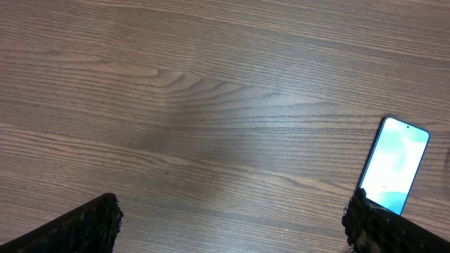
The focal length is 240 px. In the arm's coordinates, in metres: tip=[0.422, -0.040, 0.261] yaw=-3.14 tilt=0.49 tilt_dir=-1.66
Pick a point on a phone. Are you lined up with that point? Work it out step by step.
Phone: at (400, 145)
Spot straight below the gripper: (226, 150)
Gap right in the image ≈ 0.263 m
Gap up in the image ≈ 0.010 m
Image right, in the arm's axes = (cos(yaw), sin(yaw)) = (cos(-3.14), sin(-3.14)) = (-1.000, -0.002)
Image up, in the arm's axes = (-sin(yaw), cos(yaw)) = (0.002, -1.000)
Move = gap right · image right + gap up · image up = 0.263 · (-1.000, -0.002) + 0.010 · (0.002, -1.000) = (-0.263, -0.011) m
Goal = tip + move = (0.422, -0.040) + (-0.263, -0.011) = (0.159, -0.051) m
Distance to move = √((-0.263)² + (-0.011)²) = 0.263 m
Lined up (within 0.02 m)? 0.263 ≥ 0.02, so no
